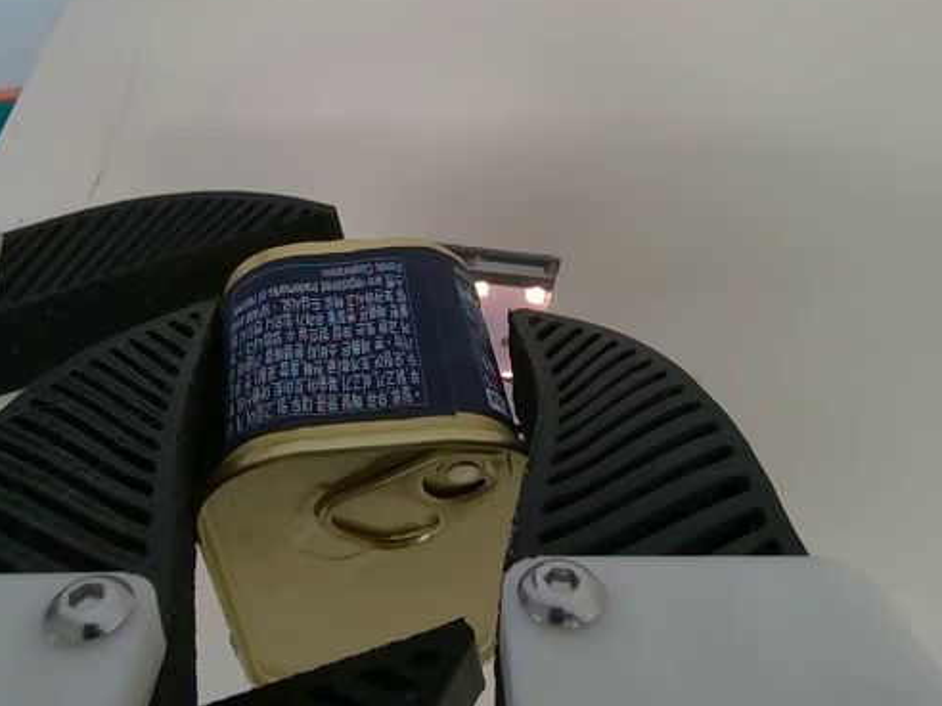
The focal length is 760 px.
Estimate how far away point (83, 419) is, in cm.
9.2
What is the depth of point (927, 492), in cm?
20.9
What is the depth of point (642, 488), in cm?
8.3
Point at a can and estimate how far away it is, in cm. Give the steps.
Position in the image: (358, 509)
Endpoints: (217, 470), (517, 436)
Apparent size = sqrt((517 - 217)^2 + (470 - 436)^2) = 302 px
Real size ≈ 4.1 cm
Distance from the camera = focal length * real size / apparent size = 760 * 4.1 / 302 = 10.3 cm
